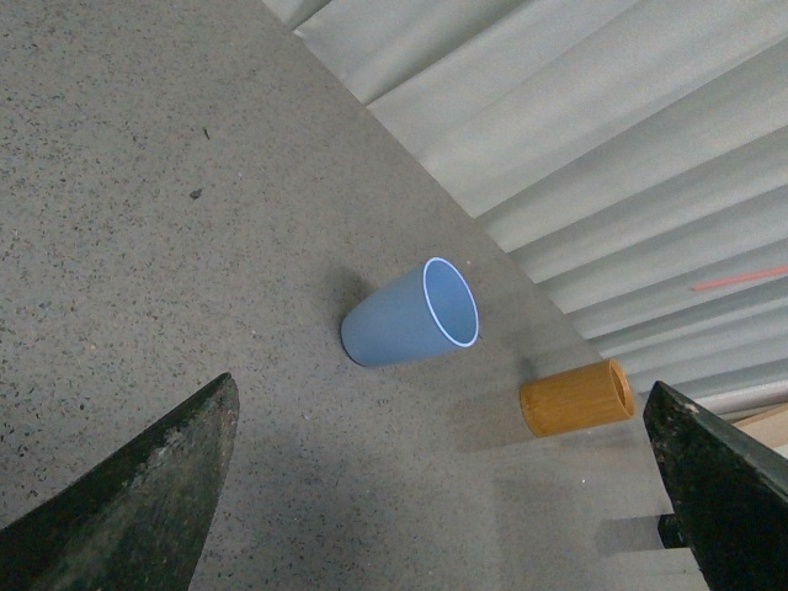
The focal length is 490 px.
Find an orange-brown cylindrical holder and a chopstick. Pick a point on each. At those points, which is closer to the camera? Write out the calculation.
Orange-brown cylindrical holder: pixel (578, 397), depth ≈ 62.8 cm
Chopstick: pixel (739, 278), depth ≈ 86.1 cm
Comparison: 62.8 < 86.1
Answer: orange-brown cylindrical holder
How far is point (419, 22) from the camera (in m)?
0.554
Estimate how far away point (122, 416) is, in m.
0.264
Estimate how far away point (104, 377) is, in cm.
26.5
